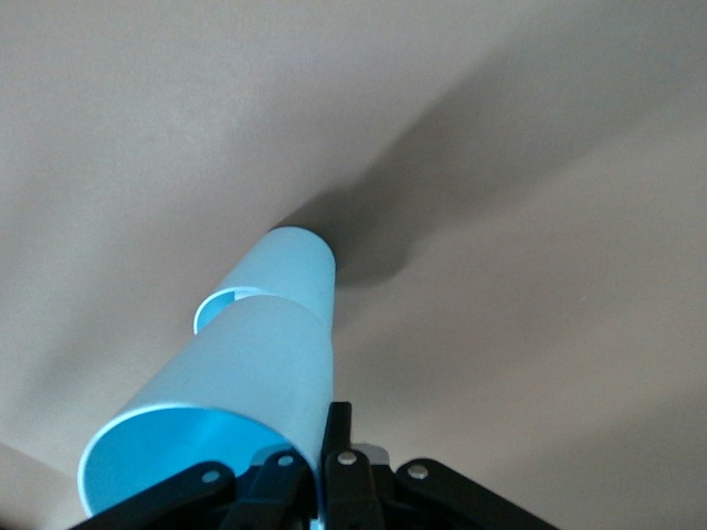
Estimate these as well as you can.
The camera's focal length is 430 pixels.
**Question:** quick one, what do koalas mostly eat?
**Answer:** Koalas mostly eat eucalyptus leaves.

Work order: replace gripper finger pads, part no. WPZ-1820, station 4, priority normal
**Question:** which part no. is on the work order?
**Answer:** Part no. WPZ-1820

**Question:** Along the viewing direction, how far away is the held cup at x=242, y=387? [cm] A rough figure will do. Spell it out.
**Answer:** thirteen centimetres

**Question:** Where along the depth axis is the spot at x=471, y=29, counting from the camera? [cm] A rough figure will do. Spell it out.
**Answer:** twenty-one centimetres

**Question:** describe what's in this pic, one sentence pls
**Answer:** A black gripper holds a light blue, cup-like object right by a second similar one, against a plain pale grey surface with soft shadows.

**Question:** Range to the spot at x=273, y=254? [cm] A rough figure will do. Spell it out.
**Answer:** twenty-four centimetres

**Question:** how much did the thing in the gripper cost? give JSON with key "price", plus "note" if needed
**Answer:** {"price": null, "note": "can't tell the price from a photo"}

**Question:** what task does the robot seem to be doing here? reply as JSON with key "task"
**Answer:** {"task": "stacking or unstacking cups"}

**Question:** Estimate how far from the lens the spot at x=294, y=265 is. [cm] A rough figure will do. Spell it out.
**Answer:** twenty-three centimetres

